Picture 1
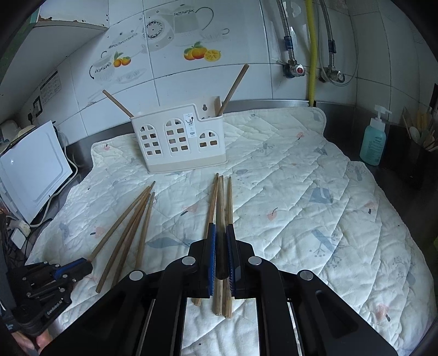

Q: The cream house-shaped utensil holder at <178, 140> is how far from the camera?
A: around 0.331 metres
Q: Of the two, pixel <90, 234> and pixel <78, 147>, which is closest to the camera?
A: pixel <90, 234>
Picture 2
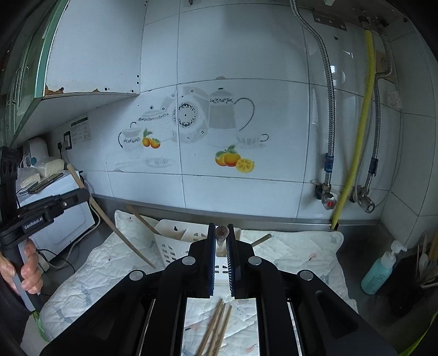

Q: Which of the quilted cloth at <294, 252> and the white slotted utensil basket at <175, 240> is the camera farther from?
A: the quilted cloth
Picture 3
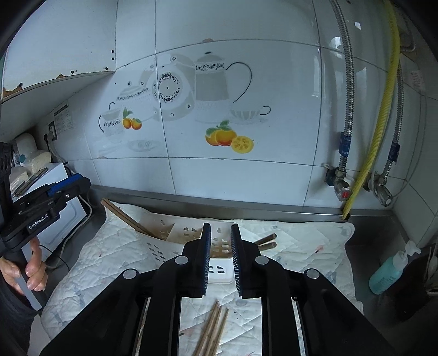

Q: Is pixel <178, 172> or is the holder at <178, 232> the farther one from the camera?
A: pixel <178, 172>
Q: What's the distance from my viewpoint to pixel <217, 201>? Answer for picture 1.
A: around 0.271 metres
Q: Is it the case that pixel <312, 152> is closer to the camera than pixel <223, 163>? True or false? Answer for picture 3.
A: true
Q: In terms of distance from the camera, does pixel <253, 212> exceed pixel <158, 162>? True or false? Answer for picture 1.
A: false
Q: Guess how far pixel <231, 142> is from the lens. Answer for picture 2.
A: around 0.406 metres
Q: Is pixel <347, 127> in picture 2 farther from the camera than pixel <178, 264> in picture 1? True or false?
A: true
